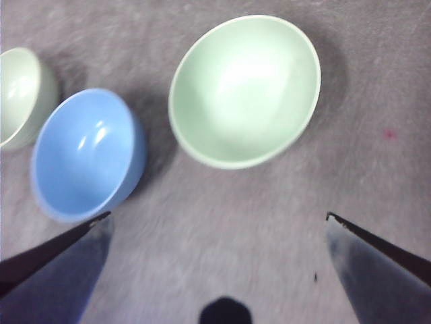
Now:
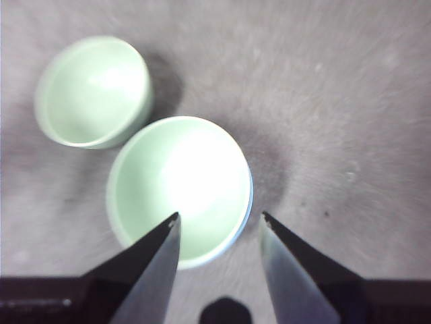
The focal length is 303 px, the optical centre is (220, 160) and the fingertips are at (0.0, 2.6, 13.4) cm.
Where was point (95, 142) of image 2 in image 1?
[8, 137]
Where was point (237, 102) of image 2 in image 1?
[129, 64]
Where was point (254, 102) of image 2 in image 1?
[143, 58]
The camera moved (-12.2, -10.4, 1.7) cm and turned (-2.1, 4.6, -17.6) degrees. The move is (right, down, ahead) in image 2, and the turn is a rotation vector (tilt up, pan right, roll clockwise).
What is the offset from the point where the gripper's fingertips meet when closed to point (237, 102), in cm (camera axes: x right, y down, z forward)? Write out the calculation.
Match in image 1: (129, 64)
Lens distortion: small
Without the rotation = (129, 64) rotated by (2.1, -4.6, 17.6) degrees = (137, 21)
Parallax in x = 137 - 237 = -100 px
Pixels from centre = 137 - 220 = -83 px
Depth = (focal length * move right - pixels from centre * move ahead) / parallax = (303 * (-12.2) - (-83) * 1.7) / (-100) = (-3696.6 - (-141.1)) / (-100) = -3555.5 / (-100) = 35.6 cm
Right of the camera = (x - centre x) * depth / focal length = (237 - 220) * 35.6 / 303 = 2.0 cm
Down from the camera = (y - centre y) * depth / focal length = (102 - 160) * 35.6 / 303 = -6.8 cm
Offset = (right, down, depth) - fingertips = (2.0, -6.8, 35.6) - (0.0, 2.6, 13.4) = (2.0, -9.4, 22.2) cm
Between the fingers? no
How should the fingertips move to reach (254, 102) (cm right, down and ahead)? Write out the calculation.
Match in image 1: (143, 58)
Lens distortion: small
Without the rotation = (143, 58) rotated by (2.1, -4.6, 17.6) degrees = (153, 20)
Parallax in x = 153 - 254 = -101 px
Pixels from centre = 153 - 220 = -67 px
Depth = (focal length * move right - pixels from centre * move ahead) / parallax = (303 * (-12.2) - (-67) * 1.7) / (-101) = (-3696.6 - (-113.9)) / (-101) = -3582.7 / (-101) = 35.5 cm
Right of the camera = (x - centre x) * depth / focal length = (254 - 220) * 35.5 / 303 = 4.0 cm
Down from the camera = (y - centre y) * depth / focal length = (102 - 160) * 35.5 / 303 = -6.8 cm
Offset = (right, down, depth) - fingertips = (4.0, -6.8, 35.5) - (0.0, 2.6, 13.4) = (4.0, -9.4, 22.1) cm
Between the fingers? no
